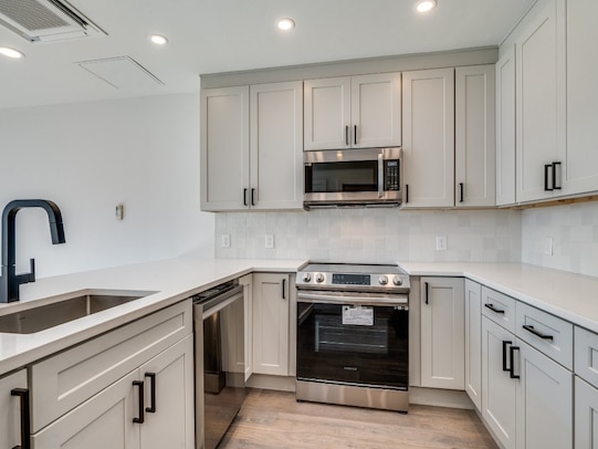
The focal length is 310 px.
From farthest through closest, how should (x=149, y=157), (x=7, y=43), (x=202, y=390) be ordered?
(x=149, y=157) → (x=7, y=43) → (x=202, y=390)

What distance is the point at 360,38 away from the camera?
206 cm

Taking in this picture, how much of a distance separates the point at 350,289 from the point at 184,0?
1.96 metres

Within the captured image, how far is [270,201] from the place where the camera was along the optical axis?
2.49 meters

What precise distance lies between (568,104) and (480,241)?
1.26m

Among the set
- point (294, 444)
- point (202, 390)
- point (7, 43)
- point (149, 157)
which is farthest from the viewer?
point (149, 157)

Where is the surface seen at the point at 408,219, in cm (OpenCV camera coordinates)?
(91, -4, 259)

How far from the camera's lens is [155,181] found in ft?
9.75

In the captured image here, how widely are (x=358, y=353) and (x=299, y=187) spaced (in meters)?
1.27

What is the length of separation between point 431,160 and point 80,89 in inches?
122

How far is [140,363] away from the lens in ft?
3.62

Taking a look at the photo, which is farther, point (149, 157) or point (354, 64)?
point (149, 157)

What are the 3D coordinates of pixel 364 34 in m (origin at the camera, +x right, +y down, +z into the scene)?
(0.42, -1.22, 2.02)

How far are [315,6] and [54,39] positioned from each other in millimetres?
1708

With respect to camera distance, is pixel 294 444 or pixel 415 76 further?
pixel 415 76

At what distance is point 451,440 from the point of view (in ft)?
5.87

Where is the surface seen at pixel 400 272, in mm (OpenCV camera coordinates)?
(720, 343, 2215)

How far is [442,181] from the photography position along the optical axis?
2289 mm

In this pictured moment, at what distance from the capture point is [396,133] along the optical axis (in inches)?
91.0

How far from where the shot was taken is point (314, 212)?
271cm

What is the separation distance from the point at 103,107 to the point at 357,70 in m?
2.48

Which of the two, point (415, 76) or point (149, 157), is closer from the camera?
point (415, 76)

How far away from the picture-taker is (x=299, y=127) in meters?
2.43
